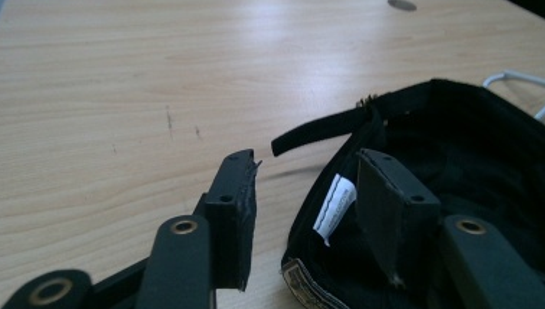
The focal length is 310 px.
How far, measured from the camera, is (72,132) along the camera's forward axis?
243mm

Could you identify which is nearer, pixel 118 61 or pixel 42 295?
pixel 42 295

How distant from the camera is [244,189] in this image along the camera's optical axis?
82mm

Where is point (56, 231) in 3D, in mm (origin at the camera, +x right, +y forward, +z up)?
(-130, 187, -46)

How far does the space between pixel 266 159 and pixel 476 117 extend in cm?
15.7

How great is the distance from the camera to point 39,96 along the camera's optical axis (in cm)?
26.6

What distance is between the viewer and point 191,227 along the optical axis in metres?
0.070

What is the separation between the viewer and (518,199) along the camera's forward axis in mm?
210

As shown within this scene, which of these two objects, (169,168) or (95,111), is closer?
(169,168)

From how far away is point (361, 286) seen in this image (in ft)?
0.532

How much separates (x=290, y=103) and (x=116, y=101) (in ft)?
0.510

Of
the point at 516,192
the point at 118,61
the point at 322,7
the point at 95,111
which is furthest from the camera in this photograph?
the point at 322,7

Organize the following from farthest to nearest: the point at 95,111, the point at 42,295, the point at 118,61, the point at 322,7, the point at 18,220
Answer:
the point at 322,7 > the point at 118,61 > the point at 95,111 > the point at 18,220 > the point at 42,295

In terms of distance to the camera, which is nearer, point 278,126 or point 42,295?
point 42,295

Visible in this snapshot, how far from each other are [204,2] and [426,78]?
0.305 m

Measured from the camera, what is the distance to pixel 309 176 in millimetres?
239

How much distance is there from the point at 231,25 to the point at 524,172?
33.6 centimetres

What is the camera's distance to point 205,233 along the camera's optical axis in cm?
6.7

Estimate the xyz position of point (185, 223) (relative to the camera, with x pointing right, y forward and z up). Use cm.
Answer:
(-2.0, 7.1, -1.5)

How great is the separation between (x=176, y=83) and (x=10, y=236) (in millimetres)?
177

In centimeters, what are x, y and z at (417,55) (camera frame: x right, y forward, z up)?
(18.3, 39.5, 12.5)

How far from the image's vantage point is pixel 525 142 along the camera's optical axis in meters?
0.211

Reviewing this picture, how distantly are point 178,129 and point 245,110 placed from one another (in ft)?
0.205
